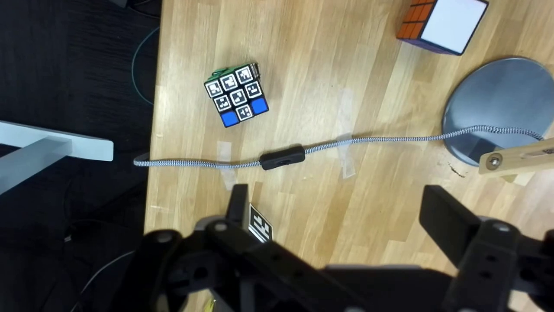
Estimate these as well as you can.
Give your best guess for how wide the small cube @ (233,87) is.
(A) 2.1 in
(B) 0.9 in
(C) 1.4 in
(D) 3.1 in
(A) 2.1 in
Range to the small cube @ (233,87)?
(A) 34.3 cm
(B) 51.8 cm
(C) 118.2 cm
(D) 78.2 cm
(A) 34.3 cm
